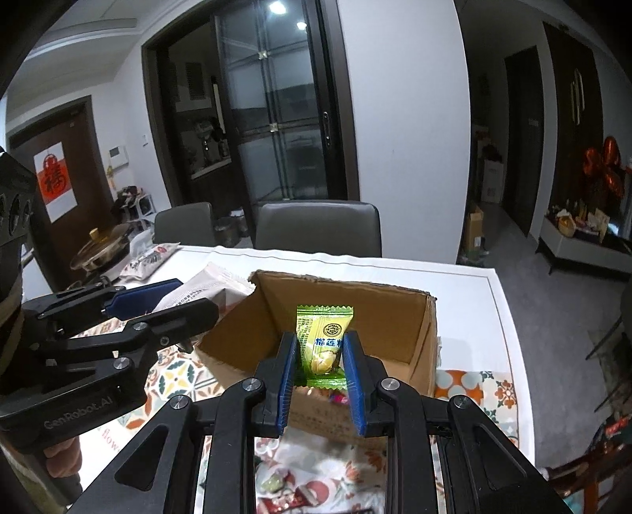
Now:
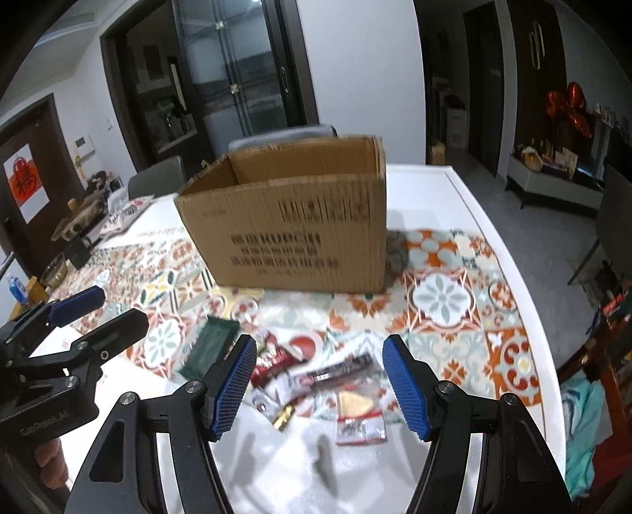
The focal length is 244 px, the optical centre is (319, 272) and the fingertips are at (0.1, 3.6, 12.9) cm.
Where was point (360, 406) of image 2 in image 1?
out of view
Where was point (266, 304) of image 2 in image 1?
[288, 441]
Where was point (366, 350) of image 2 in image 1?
[372, 504]
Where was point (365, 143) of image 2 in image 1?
[416, 297]
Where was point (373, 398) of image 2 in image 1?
out of view
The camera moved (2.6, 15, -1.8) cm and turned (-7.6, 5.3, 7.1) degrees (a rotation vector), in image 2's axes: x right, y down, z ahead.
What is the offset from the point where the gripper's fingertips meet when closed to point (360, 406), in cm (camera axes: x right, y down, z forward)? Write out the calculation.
Same point in image 1: out of view, so can't triangulate
Estimated depth ≈ 18.8 cm
Right of the camera ≈ 3.6 cm
Down from the camera ≈ 11.7 cm
From the fingertips = (right, down, depth) − fingertips = (3.6, 11.7, 18.8) − (0.1, 3.6, 12.9) = (3.5, 8.1, 5.9) cm
If I closed now, would that point be between the fingertips? no
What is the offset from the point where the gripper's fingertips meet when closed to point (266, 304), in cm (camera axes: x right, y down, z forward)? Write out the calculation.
Same point in image 1: (288, 441)
Lens distortion: too large to triangulate
Estimated depth ≈ 30.3 cm
Right of the camera ≈ -6.8 cm
Down from the camera ≈ 4.0 cm
From the fingertips = (right, down, depth) − fingertips = (-6.8, 4.0, 30.3) − (0.1, 3.6, 12.9) = (-6.9, 0.4, 17.4) cm
If I closed now, would that point be between the fingertips? no
